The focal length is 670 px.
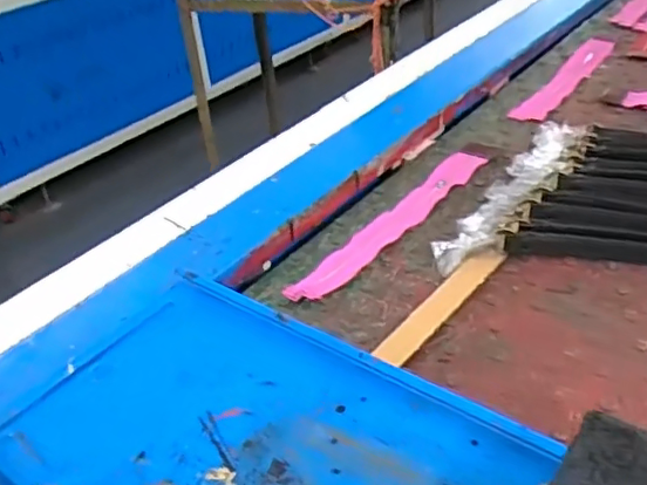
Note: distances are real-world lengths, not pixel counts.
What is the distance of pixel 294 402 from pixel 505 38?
2.337 feet

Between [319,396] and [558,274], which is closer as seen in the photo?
[319,396]

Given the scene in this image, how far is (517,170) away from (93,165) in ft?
7.52

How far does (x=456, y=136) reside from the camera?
72.9cm

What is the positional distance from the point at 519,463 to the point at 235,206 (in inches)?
13.47

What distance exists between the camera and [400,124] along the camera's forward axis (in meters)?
0.73

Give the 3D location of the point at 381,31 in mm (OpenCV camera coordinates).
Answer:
(125, -454, 1437)

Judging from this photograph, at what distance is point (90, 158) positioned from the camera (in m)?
2.66

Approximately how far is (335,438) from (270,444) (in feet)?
0.12

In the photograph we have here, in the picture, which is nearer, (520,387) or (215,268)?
(520,387)

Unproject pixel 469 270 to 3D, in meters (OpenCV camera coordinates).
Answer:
(0.114, 0.022, 0.523)

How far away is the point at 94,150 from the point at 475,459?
8.395ft

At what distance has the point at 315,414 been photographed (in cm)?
40.0

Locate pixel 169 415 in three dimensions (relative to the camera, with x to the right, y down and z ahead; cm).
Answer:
(-9.3, 10.5, 40.6)

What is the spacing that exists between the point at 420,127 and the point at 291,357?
378mm

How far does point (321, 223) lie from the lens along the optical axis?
603 millimetres

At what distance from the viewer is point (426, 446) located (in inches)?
14.76

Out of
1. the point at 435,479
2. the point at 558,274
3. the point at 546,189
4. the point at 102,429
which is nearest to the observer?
the point at 435,479

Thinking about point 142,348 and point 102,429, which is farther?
point 142,348

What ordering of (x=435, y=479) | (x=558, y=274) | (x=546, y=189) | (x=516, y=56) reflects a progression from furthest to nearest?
(x=516, y=56) > (x=546, y=189) > (x=558, y=274) > (x=435, y=479)

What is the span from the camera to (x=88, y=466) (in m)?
0.38

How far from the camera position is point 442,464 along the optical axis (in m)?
0.36

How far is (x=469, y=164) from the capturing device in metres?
0.66
